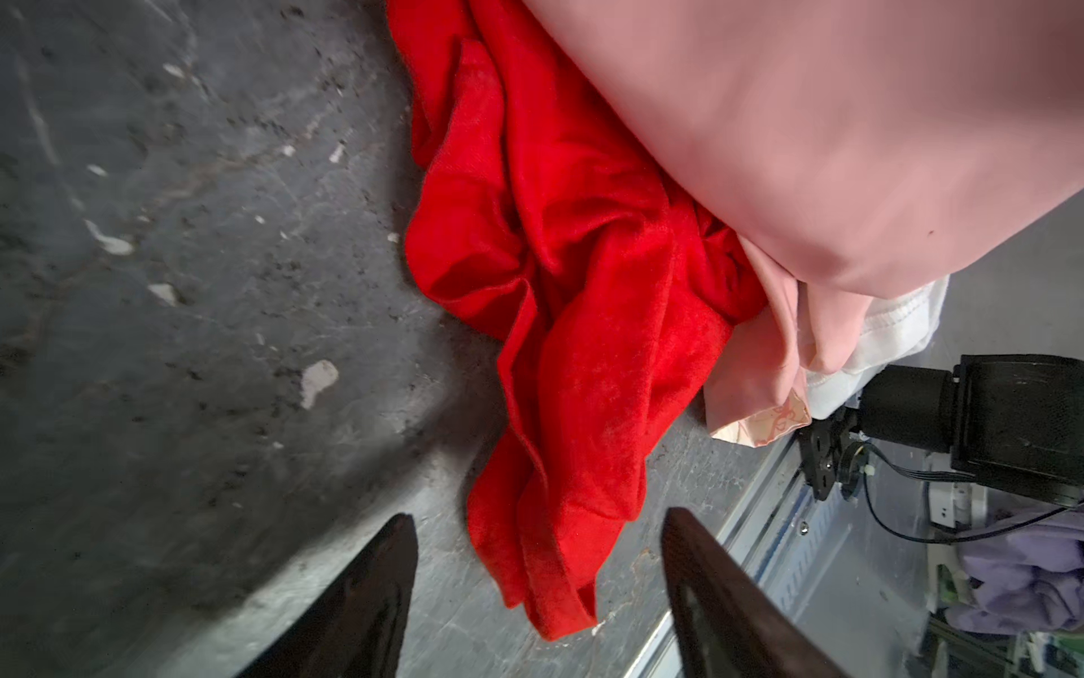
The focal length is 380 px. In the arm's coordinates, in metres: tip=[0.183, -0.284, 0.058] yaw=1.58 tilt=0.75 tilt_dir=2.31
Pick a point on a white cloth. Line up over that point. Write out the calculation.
White cloth: at (901, 321)
Going straight down, the gripper lands at: (458, 474)
Offset right in the image ≈ 0.160 m
Offset up in the image ≈ 0.051 m
Image right, in the arm's axes = (cos(yaw), sin(yaw)) = (cos(1.58), sin(1.58)) = (-0.009, 1.000)
Image up, in the arm's axes = (-sin(yaw), cos(yaw)) = (-1.000, -0.009)
Move = offset right * image right + offset up * image up = 0.160 * (-0.009, 1.000) + 0.051 * (-1.000, -0.009) = (-0.052, 0.160) m
Target = tip + move = (0.183, -0.284) + (-0.052, 0.160) = (0.131, -0.124) m
Length of the move = sqrt((-0.052)^2 + 0.160^2) = 0.168 m
Already lined up (within 0.02 m)? 0.168 >= 0.02, so no
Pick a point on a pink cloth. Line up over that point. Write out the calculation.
Pink cloth: at (875, 130)
Going straight down, the gripper lands at: (458, 474)
Offset right in the image ≈ 0.072 m
Offset up in the image ≈ 0.095 m
Image right, in the arm's axes = (cos(yaw), sin(yaw)) = (cos(1.58), sin(1.58)) = (-0.009, 1.000)
Image up, in the arm's axes = (-sin(yaw), cos(yaw)) = (-1.000, -0.009)
Move = offset right * image right + offset up * image up = 0.072 * (-0.009, 1.000) + 0.095 * (-1.000, -0.009) = (-0.096, 0.071) m
Target = tip + move = (0.183, -0.284) + (-0.096, 0.071) = (0.087, -0.213) m
Length of the move = sqrt((-0.096)^2 + 0.071^2) = 0.119 m
Already lined up (within 0.02 m)? 0.119 >= 0.02, so no
